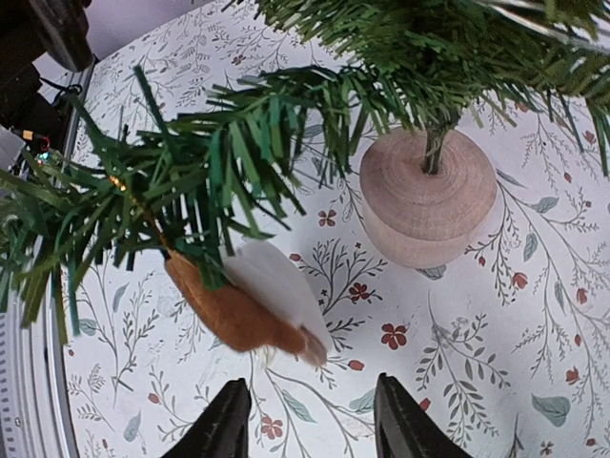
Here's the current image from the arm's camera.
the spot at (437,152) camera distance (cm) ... 15.8
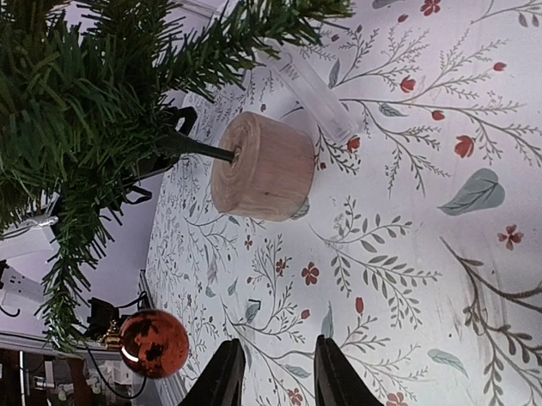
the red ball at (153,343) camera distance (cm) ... 15.3
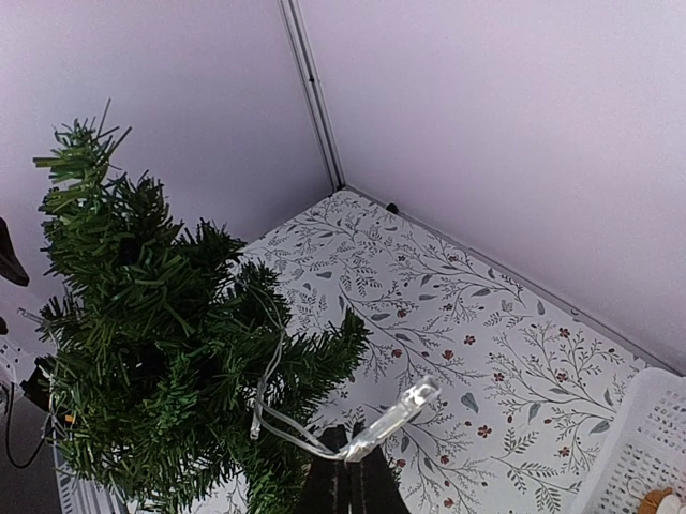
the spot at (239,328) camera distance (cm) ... 19.4
